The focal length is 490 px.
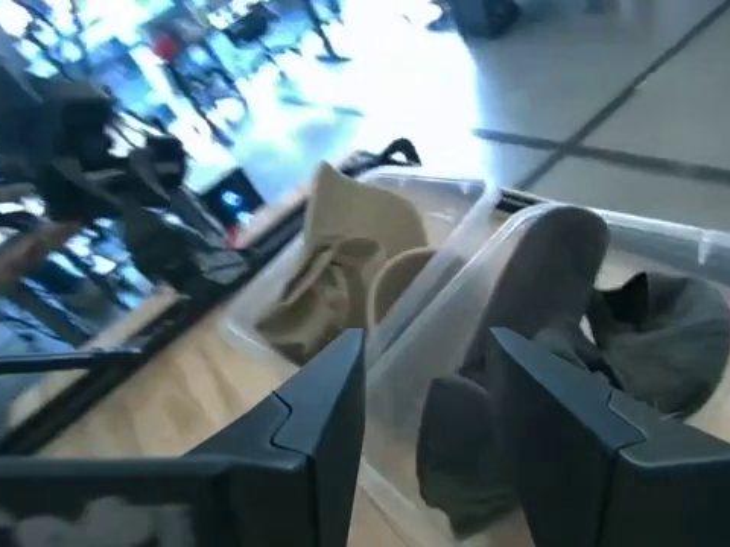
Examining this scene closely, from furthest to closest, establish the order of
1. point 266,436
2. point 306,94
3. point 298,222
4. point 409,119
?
point 306,94
point 409,119
point 298,222
point 266,436

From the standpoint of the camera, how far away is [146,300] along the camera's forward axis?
3.080 feet

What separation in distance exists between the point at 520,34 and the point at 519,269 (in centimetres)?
374.9

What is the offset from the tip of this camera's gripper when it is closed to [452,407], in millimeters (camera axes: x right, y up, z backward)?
(25, -44, -119)

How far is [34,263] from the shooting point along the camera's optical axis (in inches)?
62.10

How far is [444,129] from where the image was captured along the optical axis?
2.914 m

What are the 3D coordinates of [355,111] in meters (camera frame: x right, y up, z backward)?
(-0.069, 1.202, -3.682)

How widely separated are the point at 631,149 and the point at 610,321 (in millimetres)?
2060

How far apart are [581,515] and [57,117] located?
51.1 cm

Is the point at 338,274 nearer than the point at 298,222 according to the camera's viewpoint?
Yes

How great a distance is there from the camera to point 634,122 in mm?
2153

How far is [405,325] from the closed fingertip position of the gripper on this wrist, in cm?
27.1

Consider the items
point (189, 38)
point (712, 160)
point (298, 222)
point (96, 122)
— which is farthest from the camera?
point (189, 38)

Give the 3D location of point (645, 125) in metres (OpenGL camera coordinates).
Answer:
(1.238, 0.655, -2.109)

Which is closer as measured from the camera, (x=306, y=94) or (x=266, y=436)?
(x=266, y=436)

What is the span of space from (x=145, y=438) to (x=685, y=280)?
0.631 meters

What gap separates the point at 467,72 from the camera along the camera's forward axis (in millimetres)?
3397

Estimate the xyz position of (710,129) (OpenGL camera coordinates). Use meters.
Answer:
(1.381, 0.574, -1.890)

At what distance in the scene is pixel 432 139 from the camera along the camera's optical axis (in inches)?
113.55

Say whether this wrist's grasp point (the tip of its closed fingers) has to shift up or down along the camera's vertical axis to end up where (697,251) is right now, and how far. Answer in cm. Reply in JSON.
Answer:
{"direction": "up", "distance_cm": 3.3}

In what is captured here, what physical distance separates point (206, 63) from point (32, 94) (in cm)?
395.6

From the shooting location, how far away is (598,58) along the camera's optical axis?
2710 mm

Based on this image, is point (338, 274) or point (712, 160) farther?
point (712, 160)

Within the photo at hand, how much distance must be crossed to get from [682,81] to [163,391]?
100.40 inches

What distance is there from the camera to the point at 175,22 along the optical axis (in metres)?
3.748

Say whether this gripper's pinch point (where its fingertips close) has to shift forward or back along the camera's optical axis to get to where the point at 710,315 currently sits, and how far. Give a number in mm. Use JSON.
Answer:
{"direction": "forward", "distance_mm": 167}

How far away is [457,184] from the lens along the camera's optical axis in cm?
51.7
